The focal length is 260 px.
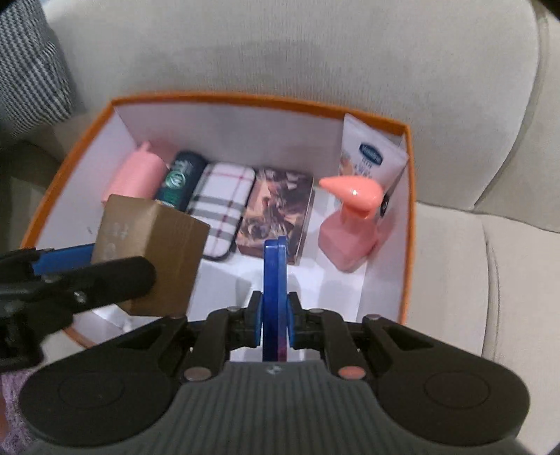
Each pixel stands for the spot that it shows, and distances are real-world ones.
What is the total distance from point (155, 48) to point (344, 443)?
307 mm

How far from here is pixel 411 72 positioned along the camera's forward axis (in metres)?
0.177

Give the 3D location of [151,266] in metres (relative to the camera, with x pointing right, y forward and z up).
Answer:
(-0.065, 0.124, -0.014)

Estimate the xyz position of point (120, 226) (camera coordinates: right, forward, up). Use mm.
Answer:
(-90, 134, 7)

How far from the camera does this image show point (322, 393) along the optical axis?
48 mm

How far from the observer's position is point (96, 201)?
239 millimetres

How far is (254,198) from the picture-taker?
0.259 m

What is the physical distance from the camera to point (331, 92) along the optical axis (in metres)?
0.210

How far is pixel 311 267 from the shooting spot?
252mm

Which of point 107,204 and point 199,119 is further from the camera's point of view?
point 199,119

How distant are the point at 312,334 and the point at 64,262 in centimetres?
15.5

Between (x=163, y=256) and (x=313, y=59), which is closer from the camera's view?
(x=163, y=256)

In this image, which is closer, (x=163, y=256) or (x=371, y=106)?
(x=163, y=256)

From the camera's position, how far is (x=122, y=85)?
228mm

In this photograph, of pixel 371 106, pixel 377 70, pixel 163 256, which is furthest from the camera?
pixel 371 106

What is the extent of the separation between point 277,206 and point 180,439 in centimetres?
23.1

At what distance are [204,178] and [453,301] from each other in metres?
0.301

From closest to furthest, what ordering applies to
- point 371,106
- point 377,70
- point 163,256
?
point 163,256
point 377,70
point 371,106

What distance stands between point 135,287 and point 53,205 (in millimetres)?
166

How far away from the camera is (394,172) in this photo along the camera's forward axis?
0.583 feet

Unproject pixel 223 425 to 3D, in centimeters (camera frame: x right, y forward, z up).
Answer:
(-1.0, 3.9, -3.4)

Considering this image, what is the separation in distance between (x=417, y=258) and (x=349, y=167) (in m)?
0.133

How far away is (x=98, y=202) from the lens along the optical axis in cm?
24.3
